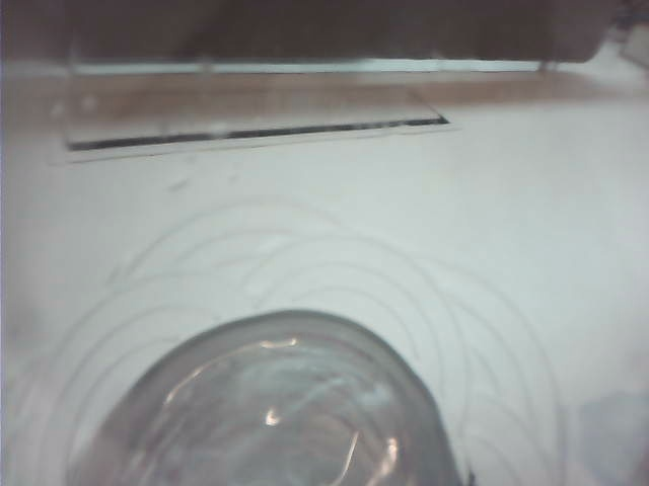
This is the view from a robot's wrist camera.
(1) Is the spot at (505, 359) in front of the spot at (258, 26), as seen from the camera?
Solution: Yes
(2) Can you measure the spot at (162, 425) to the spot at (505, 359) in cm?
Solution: Roughly 18.8cm in a straight line.
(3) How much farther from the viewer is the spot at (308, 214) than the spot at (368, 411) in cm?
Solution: That's about 11.2cm.
